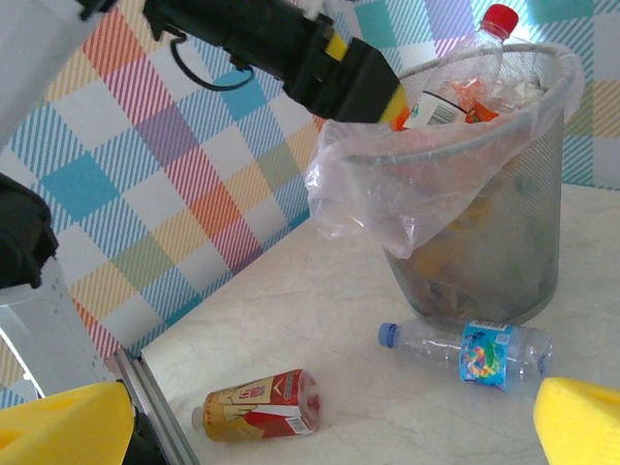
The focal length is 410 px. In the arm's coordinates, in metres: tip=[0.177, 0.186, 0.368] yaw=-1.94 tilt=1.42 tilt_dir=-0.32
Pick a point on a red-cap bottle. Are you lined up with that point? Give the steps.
Red-cap bottle: at (500, 20)
Spot straight below the gripper: below the image
Error right in the image ≈ 0.169 m
Error up in the image ≈ 0.386 m
Image right, in the arm's axes = (cos(yaw), sin(yaw)) = (cos(-1.94), sin(-1.94)) = (-0.361, -0.933)
Image up, in the arm's axes = (-sin(yaw), cos(yaw)) = (0.933, -0.361)
Move = error right × image right + error up × image up = 0.169 × (-0.361, -0.933) + 0.386 × (0.933, -0.361) = (0.299, -0.297) m
Target = tip + move = (0.177, 0.186) + (0.299, -0.297) = (0.476, -0.111) m
Length of the move = √(0.299² + (-0.297)²) = 0.421 m
Lined up (within 0.02 m)? 0.421 ≥ 0.02, so no
